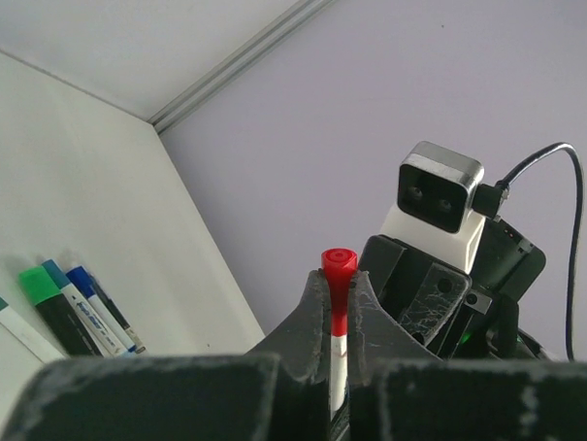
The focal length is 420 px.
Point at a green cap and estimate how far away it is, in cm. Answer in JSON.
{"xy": [37, 284], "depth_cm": 37.2}
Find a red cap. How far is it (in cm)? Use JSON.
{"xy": [340, 260], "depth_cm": 13.9}
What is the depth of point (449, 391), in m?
0.032
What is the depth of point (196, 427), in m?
0.031
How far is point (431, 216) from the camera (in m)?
0.240
